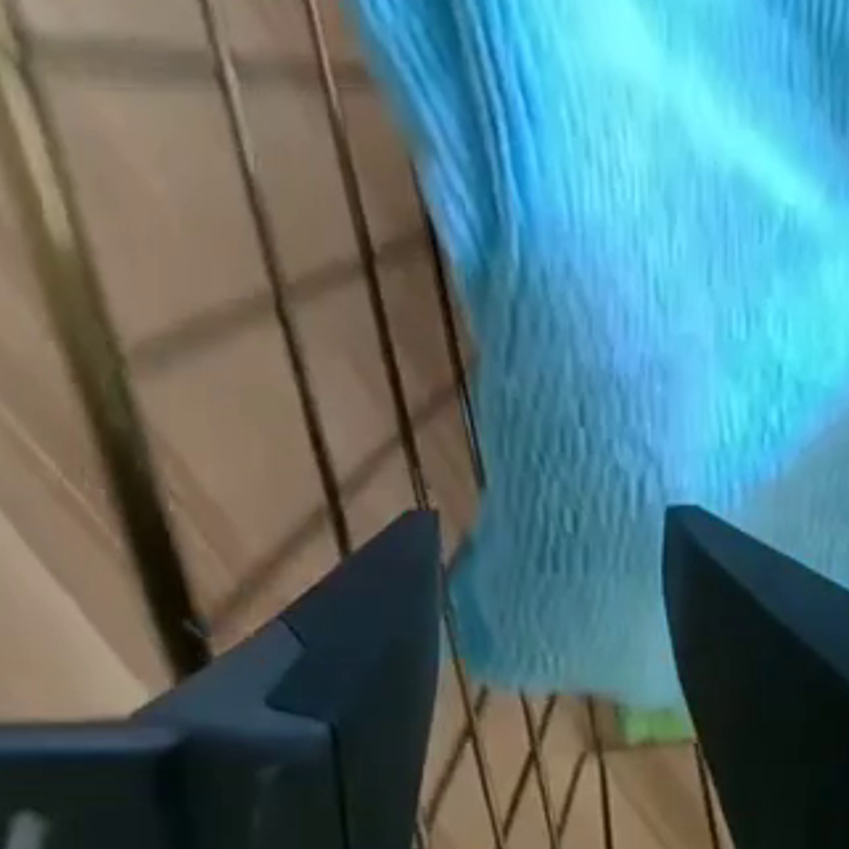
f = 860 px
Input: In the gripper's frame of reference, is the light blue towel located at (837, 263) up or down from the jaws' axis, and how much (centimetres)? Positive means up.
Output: 2.3
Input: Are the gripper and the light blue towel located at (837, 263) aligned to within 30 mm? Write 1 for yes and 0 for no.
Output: 0
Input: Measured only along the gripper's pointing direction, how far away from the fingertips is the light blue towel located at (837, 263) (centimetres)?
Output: 6.0
